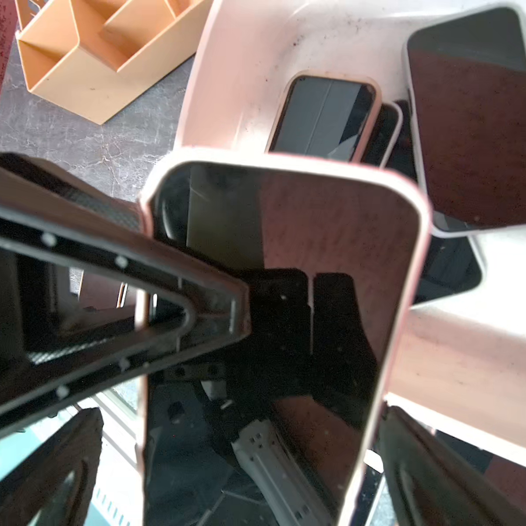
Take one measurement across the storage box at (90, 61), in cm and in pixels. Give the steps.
Real span ≈ 17.4 cm
Endpoints: (21, 61), (182, 61)
Apparent span = 182 - 21 = 161 px
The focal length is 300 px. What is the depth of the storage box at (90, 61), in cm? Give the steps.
Distance = focal length · real span / apparent span = 300 · 17.4 / 161 = 32.4 cm
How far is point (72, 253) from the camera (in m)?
0.067
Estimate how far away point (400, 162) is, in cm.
23.2
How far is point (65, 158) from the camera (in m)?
0.424
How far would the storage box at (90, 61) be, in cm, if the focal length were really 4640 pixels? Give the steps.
Distance = focal length · real span / apparent span = 4640 · 17.4 / 161 = 501.5 cm
